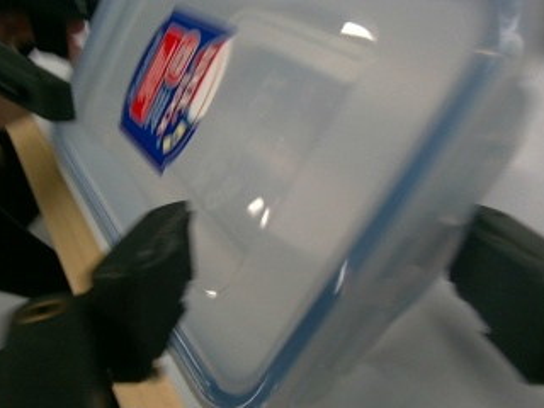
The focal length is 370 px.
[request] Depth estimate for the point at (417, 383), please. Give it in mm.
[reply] 131 mm
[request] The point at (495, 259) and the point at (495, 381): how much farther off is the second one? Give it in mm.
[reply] 46 mm
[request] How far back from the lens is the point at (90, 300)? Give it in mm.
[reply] 66 mm
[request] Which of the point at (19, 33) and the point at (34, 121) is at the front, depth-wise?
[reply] The point at (19, 33)
